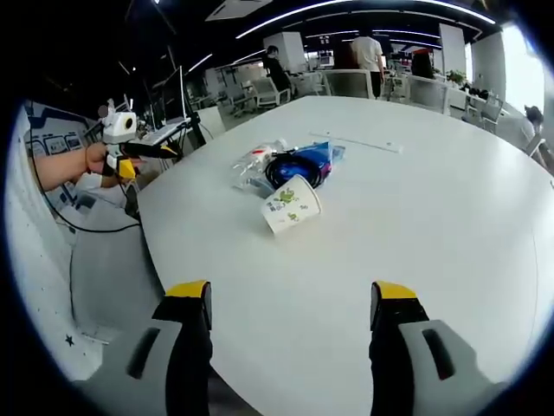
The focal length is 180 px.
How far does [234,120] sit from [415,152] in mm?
4386

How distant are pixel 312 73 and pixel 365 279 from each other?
3.91 meters

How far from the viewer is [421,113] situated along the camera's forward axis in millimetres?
608

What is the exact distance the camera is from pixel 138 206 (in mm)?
486

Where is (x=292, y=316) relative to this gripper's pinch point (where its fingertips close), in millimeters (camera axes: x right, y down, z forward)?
(-4, 82, 61)

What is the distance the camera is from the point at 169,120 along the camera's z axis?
73.9 centimetres

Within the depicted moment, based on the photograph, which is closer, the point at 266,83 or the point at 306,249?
the point at 306,249

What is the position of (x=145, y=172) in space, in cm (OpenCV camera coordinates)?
(-142.9, -30.9, 144.2)

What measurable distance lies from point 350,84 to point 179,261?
65.81 inches

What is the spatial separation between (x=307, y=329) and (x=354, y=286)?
0.257 feet

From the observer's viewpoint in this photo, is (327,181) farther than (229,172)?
No

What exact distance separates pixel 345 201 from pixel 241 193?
22.2cm

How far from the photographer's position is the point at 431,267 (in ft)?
0.59

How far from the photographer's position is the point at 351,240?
252 mm

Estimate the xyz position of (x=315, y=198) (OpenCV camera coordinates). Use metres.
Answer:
(0.043, -0.005, 0.267)

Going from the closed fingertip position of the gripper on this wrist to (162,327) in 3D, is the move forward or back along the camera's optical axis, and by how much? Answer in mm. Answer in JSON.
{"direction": "back", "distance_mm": 75}

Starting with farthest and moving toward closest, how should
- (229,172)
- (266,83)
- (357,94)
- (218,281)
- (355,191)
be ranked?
(266,83)
(357,94)
(229,172)
(355,191)
(218,281)

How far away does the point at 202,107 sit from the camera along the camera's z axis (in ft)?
14.88

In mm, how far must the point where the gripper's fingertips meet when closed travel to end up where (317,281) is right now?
105

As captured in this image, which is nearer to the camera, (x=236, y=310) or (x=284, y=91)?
(x=236, y=310)

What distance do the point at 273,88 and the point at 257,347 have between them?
336.5 centimetres

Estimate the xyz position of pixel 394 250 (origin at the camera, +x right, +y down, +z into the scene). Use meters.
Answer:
(0.153, 0.067, 0.221)

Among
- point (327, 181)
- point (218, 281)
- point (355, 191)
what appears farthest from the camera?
point (327, 181)

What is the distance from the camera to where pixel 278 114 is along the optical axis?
0.85 meters

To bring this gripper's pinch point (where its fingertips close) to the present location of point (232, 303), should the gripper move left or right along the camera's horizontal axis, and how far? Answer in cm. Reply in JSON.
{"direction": "left", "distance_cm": 8.4}

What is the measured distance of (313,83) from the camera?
292.4 cm

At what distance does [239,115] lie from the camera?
4288 mm
